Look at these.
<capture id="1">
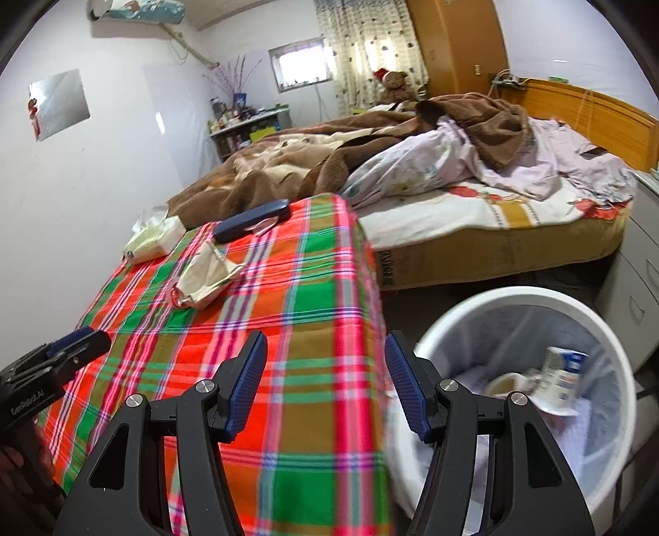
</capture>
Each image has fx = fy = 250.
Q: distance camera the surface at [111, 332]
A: approximately 11.8 in
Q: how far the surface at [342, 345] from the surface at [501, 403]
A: approximately 6.1 in
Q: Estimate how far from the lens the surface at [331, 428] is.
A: approximately 6.2 in
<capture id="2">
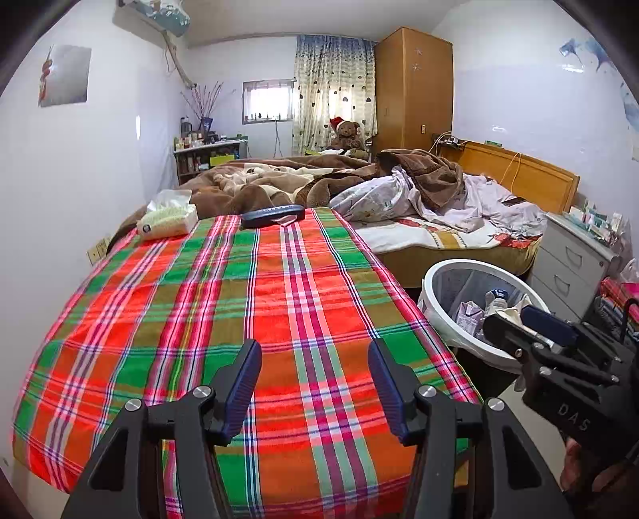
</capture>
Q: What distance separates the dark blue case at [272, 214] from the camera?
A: approximately 20.3 in
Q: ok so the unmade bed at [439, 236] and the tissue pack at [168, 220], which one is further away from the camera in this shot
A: the unmade bed
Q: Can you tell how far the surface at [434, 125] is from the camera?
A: approximately 68.5 in
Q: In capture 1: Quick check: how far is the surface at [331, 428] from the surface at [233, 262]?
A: approximately 11.0 in
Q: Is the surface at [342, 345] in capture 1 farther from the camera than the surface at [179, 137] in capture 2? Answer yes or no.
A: no
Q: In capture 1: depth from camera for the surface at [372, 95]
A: approximately 79.0 in
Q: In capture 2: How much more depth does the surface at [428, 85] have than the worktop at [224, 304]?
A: approximately 48.5 in
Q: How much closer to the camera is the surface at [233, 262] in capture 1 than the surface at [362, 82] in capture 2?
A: 65.4 in
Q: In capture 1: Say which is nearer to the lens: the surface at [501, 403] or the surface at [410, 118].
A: the surface at [501, 403]
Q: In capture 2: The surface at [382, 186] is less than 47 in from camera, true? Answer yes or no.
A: yes
